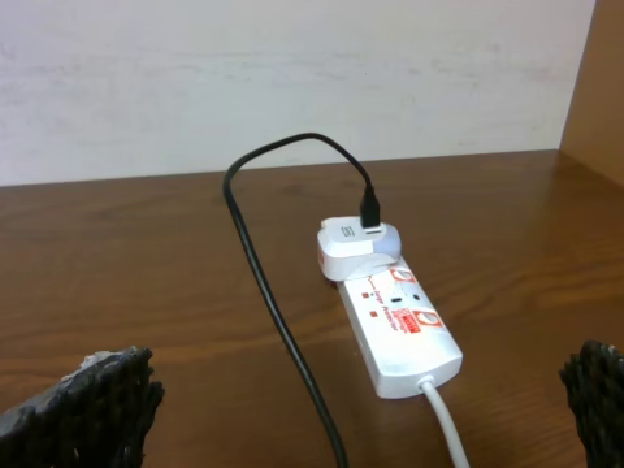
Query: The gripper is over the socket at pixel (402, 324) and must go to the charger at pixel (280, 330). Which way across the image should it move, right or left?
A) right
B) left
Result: B
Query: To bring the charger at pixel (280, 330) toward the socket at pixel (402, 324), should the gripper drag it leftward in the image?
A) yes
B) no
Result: B
